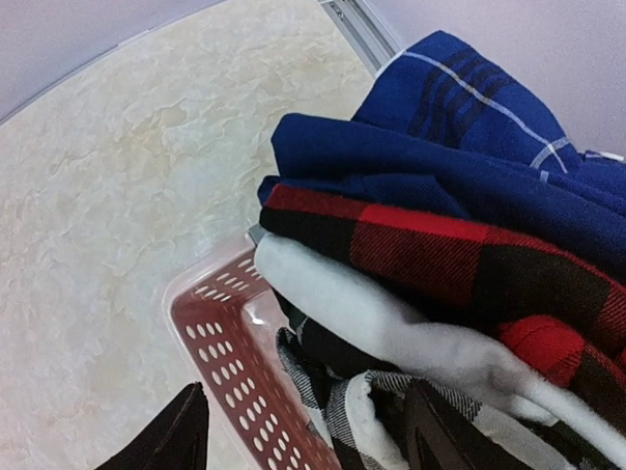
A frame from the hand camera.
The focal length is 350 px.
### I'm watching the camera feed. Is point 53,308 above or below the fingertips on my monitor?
Above.

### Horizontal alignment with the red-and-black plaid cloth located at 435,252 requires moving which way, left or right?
Right.

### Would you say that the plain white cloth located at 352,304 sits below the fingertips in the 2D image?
No.

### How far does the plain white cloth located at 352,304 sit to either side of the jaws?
Right by 1.5 cm.

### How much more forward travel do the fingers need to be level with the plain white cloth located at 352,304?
2.6 cm.

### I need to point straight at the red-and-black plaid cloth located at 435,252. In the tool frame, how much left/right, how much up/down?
Right by 3.8 cm, up by 3.7 cm.

